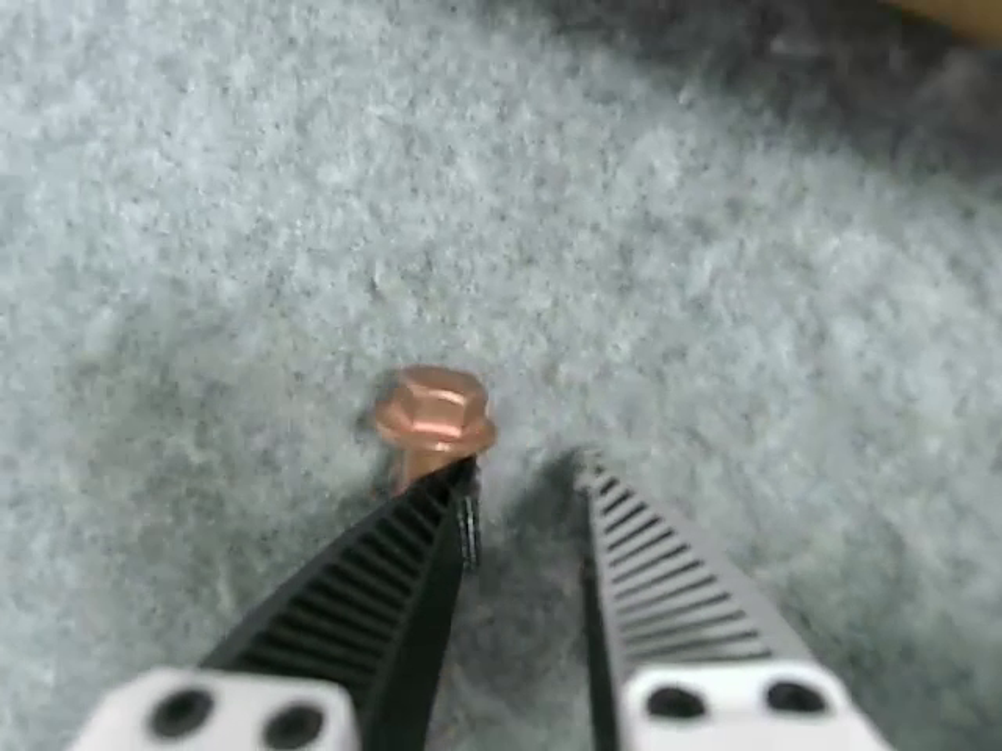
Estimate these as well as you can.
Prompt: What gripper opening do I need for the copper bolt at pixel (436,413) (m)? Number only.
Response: 0.018

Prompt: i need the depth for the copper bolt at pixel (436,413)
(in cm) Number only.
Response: 10.6

